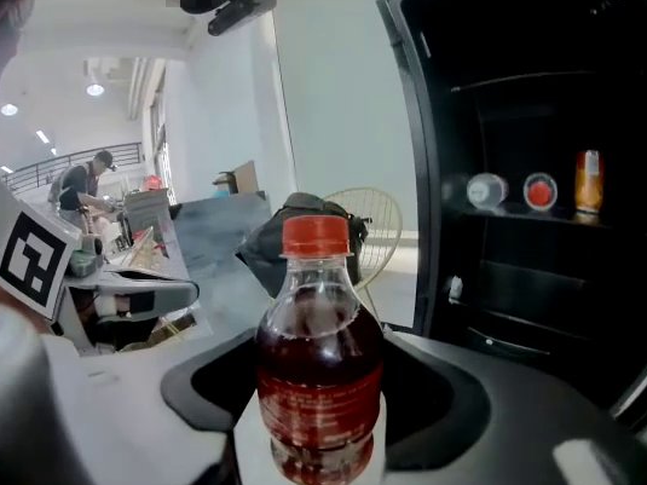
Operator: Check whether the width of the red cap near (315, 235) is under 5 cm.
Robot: Yep
